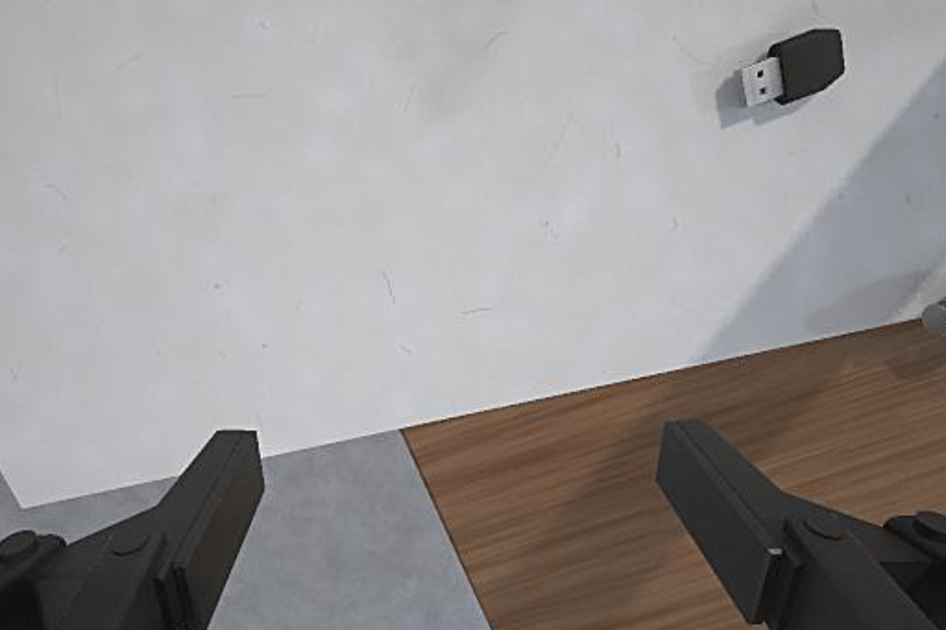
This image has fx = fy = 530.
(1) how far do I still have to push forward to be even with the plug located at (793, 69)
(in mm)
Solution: 94 millimeters
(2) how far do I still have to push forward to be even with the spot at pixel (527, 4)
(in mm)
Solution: 103 millimeters
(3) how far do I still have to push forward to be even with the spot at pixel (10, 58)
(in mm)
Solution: 102 millimeters
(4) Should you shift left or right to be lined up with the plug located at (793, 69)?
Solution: right
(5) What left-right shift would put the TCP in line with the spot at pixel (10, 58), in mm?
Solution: left by 138 millimeters
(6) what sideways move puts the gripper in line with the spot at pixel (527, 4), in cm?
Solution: right by 2.6 centimeters
